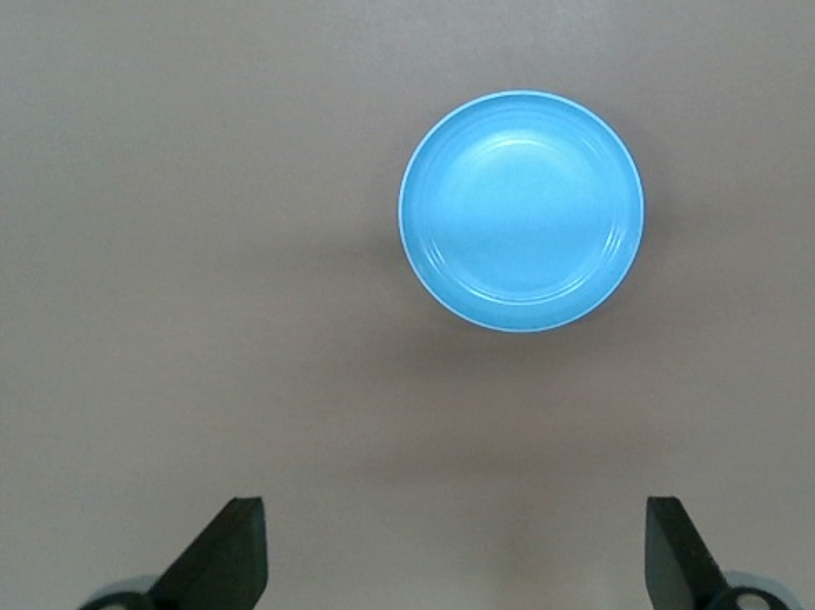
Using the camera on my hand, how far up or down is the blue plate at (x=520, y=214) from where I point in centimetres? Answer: Up by 7.3 centimeters
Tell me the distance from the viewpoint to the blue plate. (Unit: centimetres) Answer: Roughly 53.8 centimeters
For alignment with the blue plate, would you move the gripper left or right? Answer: Right
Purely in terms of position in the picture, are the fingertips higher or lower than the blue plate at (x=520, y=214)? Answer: Lower
